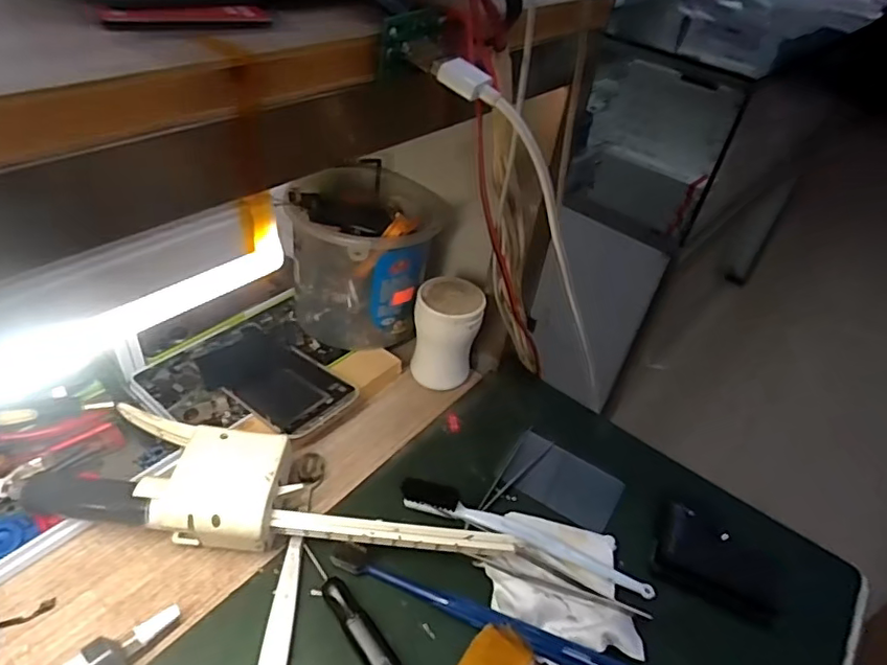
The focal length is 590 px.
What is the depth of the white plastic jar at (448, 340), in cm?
48.8
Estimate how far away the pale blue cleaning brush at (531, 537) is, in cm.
38.6
